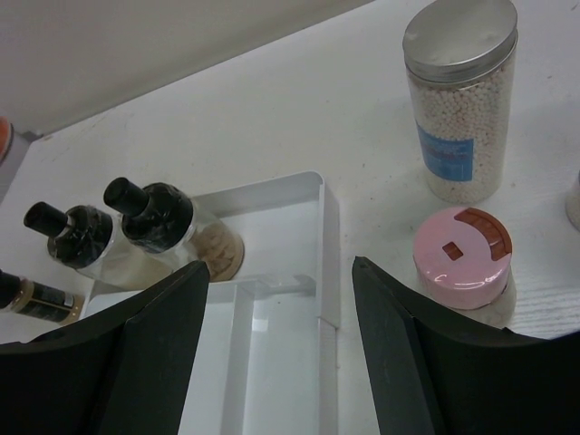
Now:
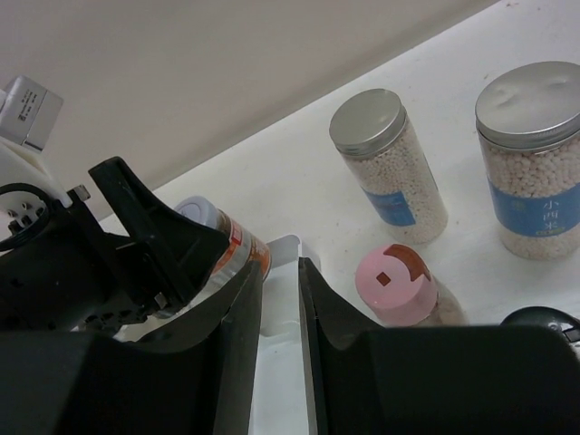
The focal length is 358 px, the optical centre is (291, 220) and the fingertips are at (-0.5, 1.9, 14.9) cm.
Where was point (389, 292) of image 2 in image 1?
[458, 268]
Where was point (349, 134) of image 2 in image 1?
[432, 50]
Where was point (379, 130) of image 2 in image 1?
[480, 51]
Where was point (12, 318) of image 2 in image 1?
out of view
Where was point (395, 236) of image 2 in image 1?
[435, 190]
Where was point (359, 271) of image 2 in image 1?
[418, 235]
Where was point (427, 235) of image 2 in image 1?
[476, 195]
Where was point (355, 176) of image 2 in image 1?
[417, 110]
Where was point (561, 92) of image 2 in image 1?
out of view
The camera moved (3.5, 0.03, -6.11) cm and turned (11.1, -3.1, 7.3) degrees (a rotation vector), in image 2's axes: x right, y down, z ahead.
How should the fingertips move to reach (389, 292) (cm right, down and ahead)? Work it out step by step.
Same point in image 1: (458, 268)
Lens distortion: small
Without the rotation = (458, 268) rotated by (-11.1, 3.1, -7.3) degrees = (499, 319)
Parallax in x = 499 − 389 = 110 px
Pixels from centre = 499 − 291 = 208 px
Depth = (focal length × move right − pixels from centre × move ahead) / parallax = (358 × 3.5 − 208 × (-6.11)) / 110 = (1253 − (-1270.88)) / 110 = 2523.88 / 110 = 22.9 cm
Right of the camera = (x − centre x) × depth / focal length = (389 − 291) × 22.9 / 358 = 6.3 cm
Down from the camera = (y − centre y) × depth / focal length = (292 − 220) × 22.9 / 358 = 4.6 cm
From the fingertips = (right, down, depth) − fingertips = (6.3, 4.6, 22.9) − (-0.5, 1.9, 14.9) = (6.8, 2.7, 8.0) cm
Would closing now pinch that exact spot? no
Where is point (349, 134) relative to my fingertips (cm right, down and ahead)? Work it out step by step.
Same point in image 1: (432, 50)
Lens distortion: small
Without the rotation = (432, 50) rotated by (-11.1, 3.1, -7.3) degrees = (426, 110)
Parallax in x = 426 − 349 = 77 px
Pixels from centre = 426 − 291 = 135 px
Depth = (focal length × move right − pixels from centre × move ahead) / parallax = (358 × 3.5 − 135 × (-6.11)) / 77 = (1253 − (-824.85)) / 77 = 2077.85 / 77 = 27.0 cm
Right of the camera = (x − centre x) × depth / focal length = (349 − 291) × 27.0 / 358 = 4.4 cm
Down from the camera = (y − centre y) × depth / focal length = (134 − 220) × 27.0 / 358 = -6.5 cm
From the fingertips = (right, down, depth) − fingertips = (4.4, -6.5, 27.0) − (-0.5, 1.9, 14.9) = (4.9, -8.4, 12.1) cm
Would closing now pinch that exact spot? no
